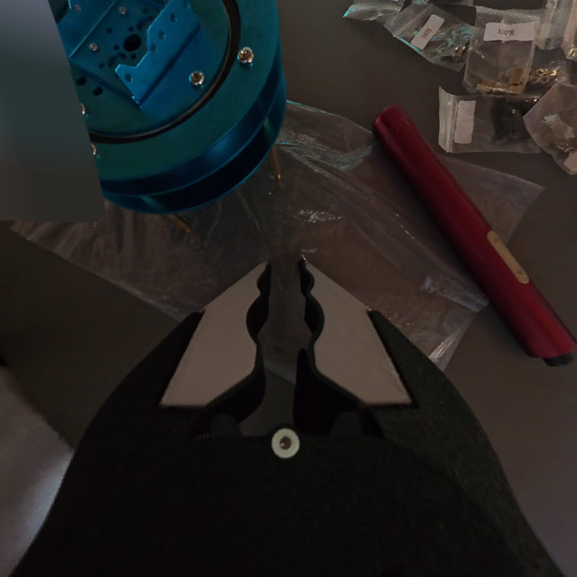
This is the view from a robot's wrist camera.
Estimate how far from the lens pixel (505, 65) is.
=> 15.4 cm
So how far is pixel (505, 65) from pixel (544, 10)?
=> 4.8 cm
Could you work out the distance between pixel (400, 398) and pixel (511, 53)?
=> 22.9 cm
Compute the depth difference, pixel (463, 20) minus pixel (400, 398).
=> 10.3 cm
